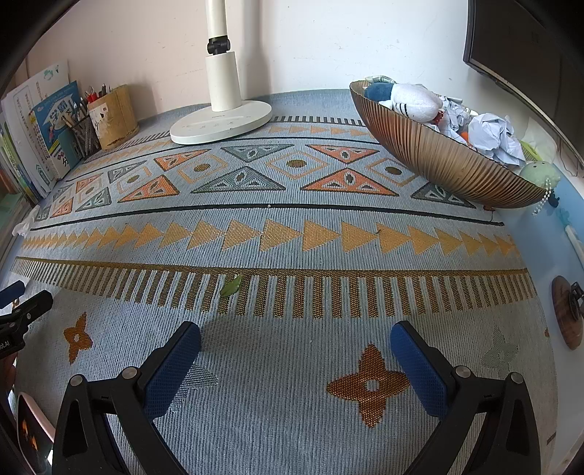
### Between the spot at x=138, y=136 and the spot at x=269, y=355, what's closest to the camera?
spot at x=269, y=355

### Estimate the distance that separates the spot at x=144, y=334 and the spot at x=160, y=98. Answer in m. A rough figure will do. Leave out the unit.
0.49

### quick q: the spot at x=160, y=98 farther from cam than the spot at x=367, y=348?
Yes.

